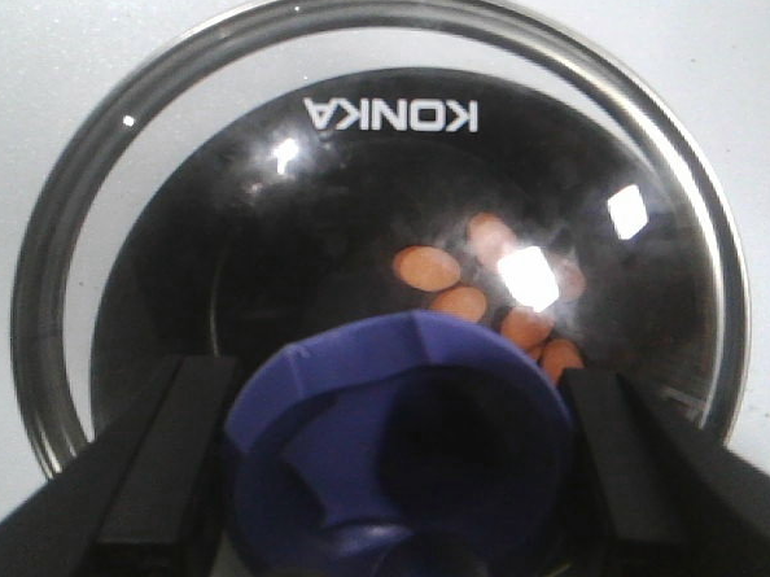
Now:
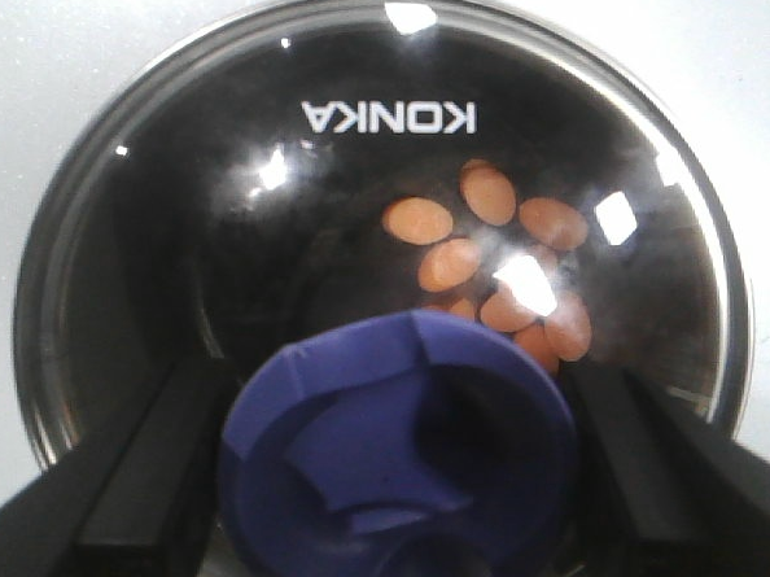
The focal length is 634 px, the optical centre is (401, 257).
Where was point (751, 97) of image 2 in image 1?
[736, 142]
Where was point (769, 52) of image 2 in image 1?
[753, 102]
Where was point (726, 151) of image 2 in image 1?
hidden
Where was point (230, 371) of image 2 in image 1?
on the gripper
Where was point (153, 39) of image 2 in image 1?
hidden
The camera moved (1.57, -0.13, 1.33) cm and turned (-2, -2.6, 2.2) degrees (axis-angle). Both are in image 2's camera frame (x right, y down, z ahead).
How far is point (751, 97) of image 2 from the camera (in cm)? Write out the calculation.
Same point in image 1: (736, 142)
Lens distortion: small
With the camera's turn undone = (736, 142) rotated by (2, 2.6, -2.2) degrees = (771, 102)
Disparity in x = 771 - 751 = 20 px
Pixels from centre = 771 - 401 = 370 px
Depth = (focal length * move right - pixels from centre * move ahead) / disparity = (634 * 1.57 - 370 * 1.33) / 20 = (995.38 - 492.1) / 20 = 503.28 / 20 = 25.2 cm
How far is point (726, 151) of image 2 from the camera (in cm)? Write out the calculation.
Same point in image 1: hidden, so can't triangulate
Depth by eye: about 24.5 cm
